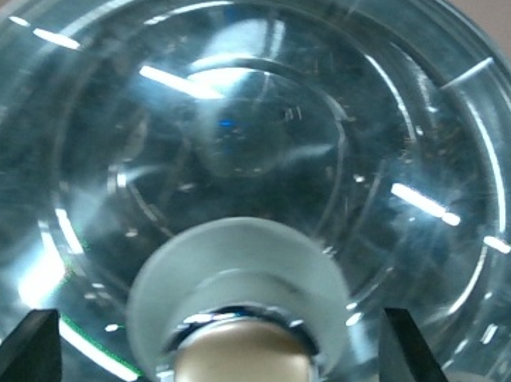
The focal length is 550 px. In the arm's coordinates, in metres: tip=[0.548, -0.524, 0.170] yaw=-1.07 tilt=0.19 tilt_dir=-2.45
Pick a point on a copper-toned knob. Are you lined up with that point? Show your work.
Copper-toned knob: pixel (239, 381)
Going straight down, the gripper lands at: (221, 321)
Gap right in the picture ≈ 0.005 m
Gap up in the picture ≈ -0.004 m
Picture right, in the arm's axes = (cos(yaw), sin(yaw)) = (cos(-1.07), sin(-1.07)) = (0.480, -0.877)
Picture up, in the arm's axes = (-sin(yaw), cos(yaw)) = (0.877, 0.480)
Move = gap right * picture right + gap up * picture up = 0.005 * (0.480, -0.877) + (-0.004) * (0.877, 0.480) = (-0.001, -0.006) m
New position = tip + move = (0.548, -0.524) + (-0.001, -0.006) = (0.547, -0.530) m
Distance to move = sqrt((-0.001)^2 + (-0.006)^2) = 0.006 m
Lined up (within 0.02 m)? 0.006 < 0.02, so yes
